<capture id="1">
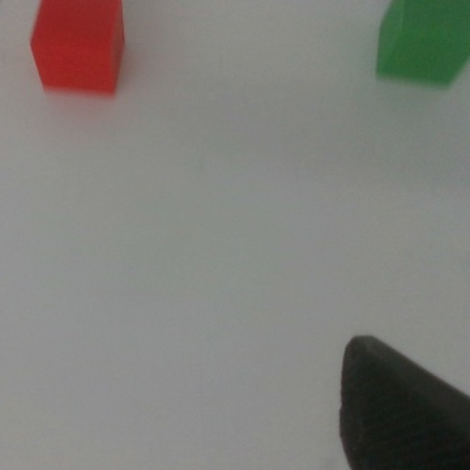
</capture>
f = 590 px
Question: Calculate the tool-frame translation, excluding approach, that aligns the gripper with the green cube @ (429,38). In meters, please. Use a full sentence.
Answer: Pointing the fingers straight at the green cube @ (429,38) calls for a shift of 0.178 m right and 0.054 m up.

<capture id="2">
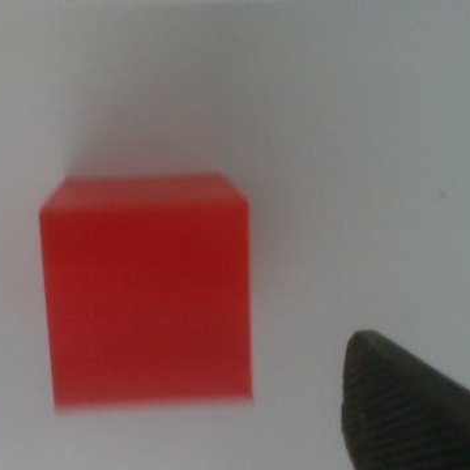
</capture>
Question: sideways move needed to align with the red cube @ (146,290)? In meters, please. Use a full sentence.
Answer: Centering the tool tip on the red cube @ (146,290) calls for a sideways translation of 0.004 m left.

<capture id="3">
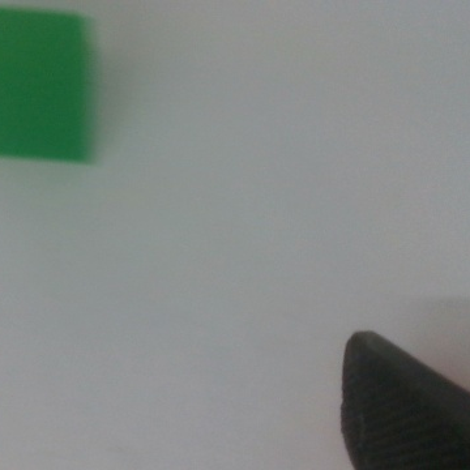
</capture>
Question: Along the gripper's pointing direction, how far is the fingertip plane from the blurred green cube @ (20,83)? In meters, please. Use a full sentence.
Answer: Along the tool axis, the blurred green cube @ (20,83) sits beyond the tool tip by 0.111 m.

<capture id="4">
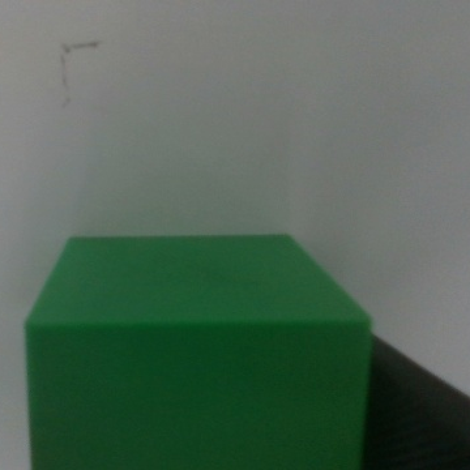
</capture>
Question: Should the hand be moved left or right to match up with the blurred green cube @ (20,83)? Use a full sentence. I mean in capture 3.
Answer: With respect to the fingers, the blurred green cube @ (20,83) is located on the left.

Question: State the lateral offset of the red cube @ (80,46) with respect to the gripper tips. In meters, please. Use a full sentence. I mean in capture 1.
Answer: Measured sideways from the fingers, the position of the red cube @ (80,46) is 0.046 m left.

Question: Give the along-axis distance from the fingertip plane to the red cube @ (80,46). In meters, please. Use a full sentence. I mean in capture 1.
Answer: Depth-wise, along the approach, the red cube @ (80,46) lies in front of the fingers by 0.289 m.

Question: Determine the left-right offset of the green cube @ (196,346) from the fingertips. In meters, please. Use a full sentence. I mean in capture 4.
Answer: To line the gripper up with the green cube @ (196,346), it needs to move 0.004 m right.

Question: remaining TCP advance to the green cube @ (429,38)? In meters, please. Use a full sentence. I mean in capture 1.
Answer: Projected onto the approach axis, the distance from the fingertips to the green cube @ (429,38) comes to 0.302 m.

